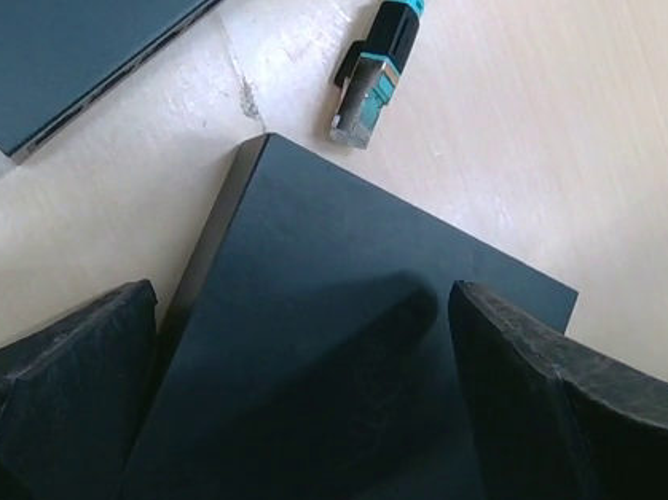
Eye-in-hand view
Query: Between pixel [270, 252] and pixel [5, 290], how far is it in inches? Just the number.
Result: 2.4
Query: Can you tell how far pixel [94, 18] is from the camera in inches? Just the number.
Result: 4.7
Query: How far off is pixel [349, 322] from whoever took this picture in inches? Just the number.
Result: 5.6
